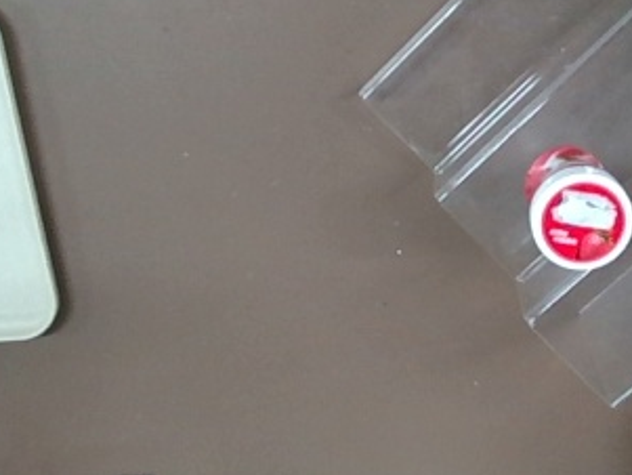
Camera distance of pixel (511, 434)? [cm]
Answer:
65.3cm
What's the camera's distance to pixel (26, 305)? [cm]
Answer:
68.6cm
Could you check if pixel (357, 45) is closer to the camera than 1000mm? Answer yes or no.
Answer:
yes
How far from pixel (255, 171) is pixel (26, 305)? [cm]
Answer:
20.9cm
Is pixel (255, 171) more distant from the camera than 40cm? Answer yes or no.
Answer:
yes
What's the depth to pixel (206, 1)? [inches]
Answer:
23.2in
